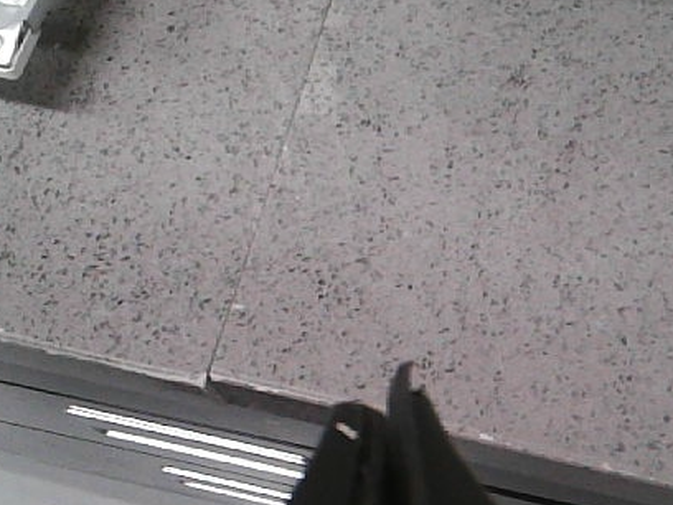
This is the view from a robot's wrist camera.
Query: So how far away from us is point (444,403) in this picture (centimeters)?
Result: 27.3 cm
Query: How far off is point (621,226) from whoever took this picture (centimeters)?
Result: 29.5 cm
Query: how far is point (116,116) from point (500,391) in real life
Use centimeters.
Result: 18.3 cm
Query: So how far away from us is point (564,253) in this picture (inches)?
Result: 11.5 in
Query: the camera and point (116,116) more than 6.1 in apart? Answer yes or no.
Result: yes
